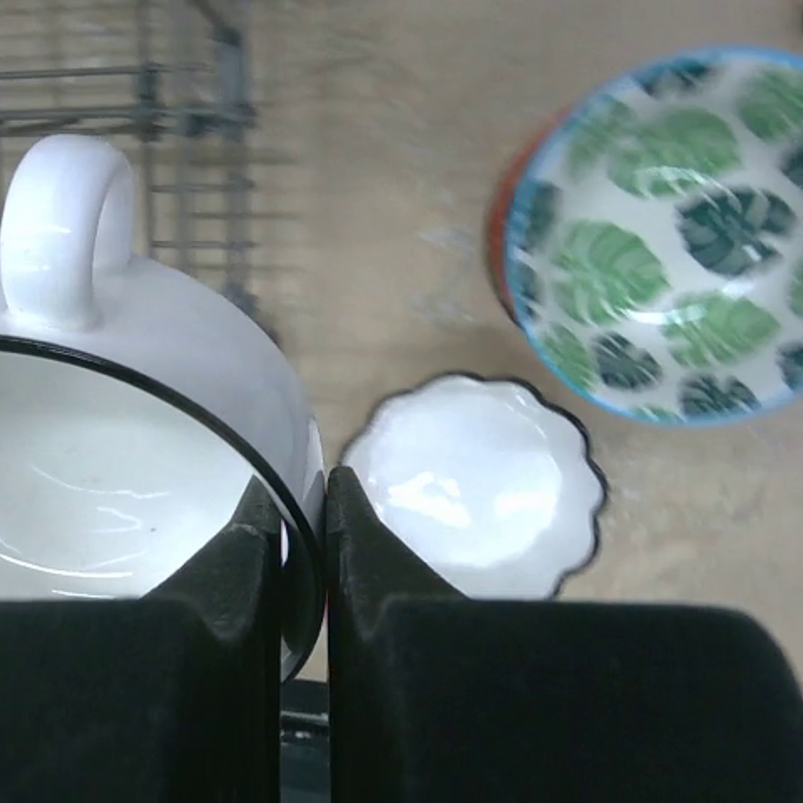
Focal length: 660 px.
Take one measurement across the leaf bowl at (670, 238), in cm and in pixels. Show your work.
Physical size ~ 12.1 cm
Opposite edges: (669, 57), (669, 422)
Size in pixels = 422 - 57 = 365 px
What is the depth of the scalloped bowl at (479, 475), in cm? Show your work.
Physical size ~ 13.4 cm
Opposite edges: (391, 398), (585, 563)
Size in pixels = sqrt((585 - 391)**2 + (563 - 398)**2) = 255 px
Distance from the camera = focal length * physical size / size in pixels = 660 * 13.4 / 255 = 34.7 cm
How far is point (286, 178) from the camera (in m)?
0.37
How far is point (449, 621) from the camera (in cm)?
3.4
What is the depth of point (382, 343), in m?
0.38
